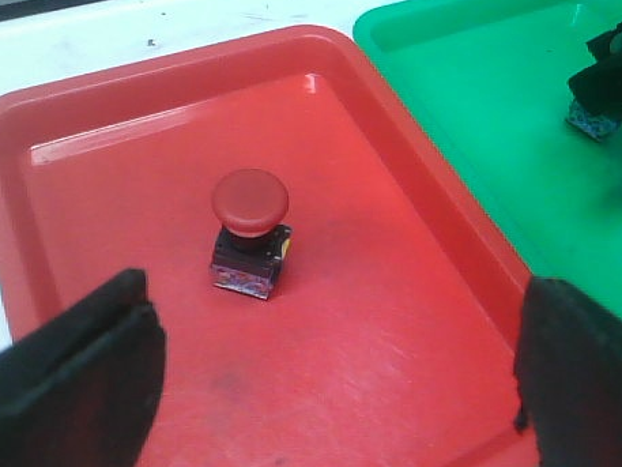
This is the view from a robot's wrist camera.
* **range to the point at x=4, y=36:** 493mm.
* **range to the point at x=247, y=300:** 384mm.
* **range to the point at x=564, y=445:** 97mm.
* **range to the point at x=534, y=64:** 521mm.
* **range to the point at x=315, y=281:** 394mm.
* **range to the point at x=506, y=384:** 365mm.
